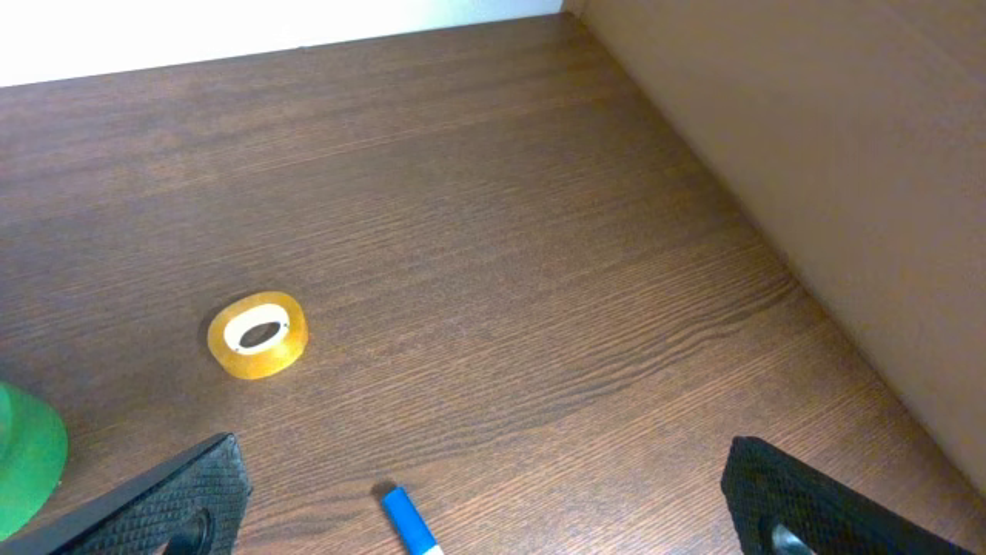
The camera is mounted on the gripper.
<question>How far forward, along the gripper's axis, is the green roll seen at (33, 429) from the tips of the jaws, in cm? Round it. Number only.</question>
<answer>13</answer>
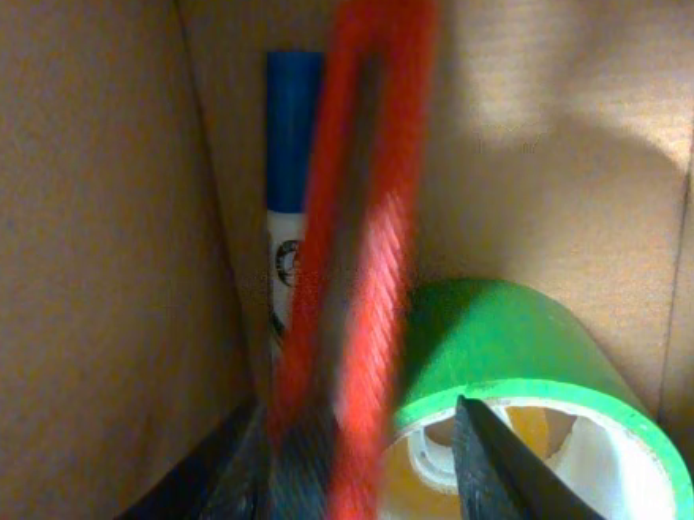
<question>How far forward, along the gripper's axis, is the green tape roll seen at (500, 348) from the tips of the jaws, in cm? Round it. Number only.</question>
<answer>2</answer>
